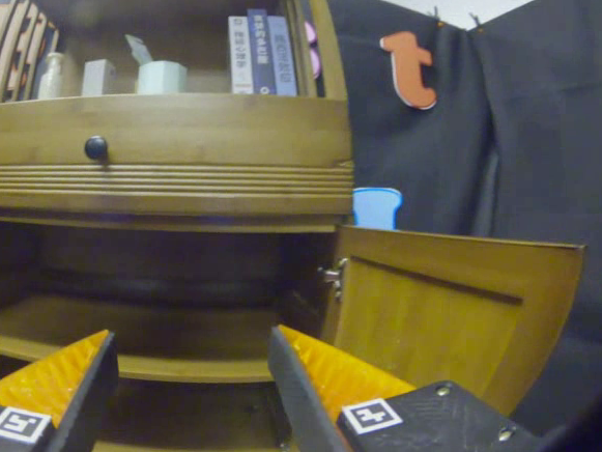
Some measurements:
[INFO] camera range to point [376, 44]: 35 inches
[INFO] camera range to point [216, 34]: 25 inches
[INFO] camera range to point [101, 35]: 23 inches
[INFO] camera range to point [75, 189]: 11 inches
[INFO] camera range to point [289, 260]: 25 inches
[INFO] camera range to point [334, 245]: 15 inches
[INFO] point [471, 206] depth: 34 inches
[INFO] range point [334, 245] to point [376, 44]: 33 inches
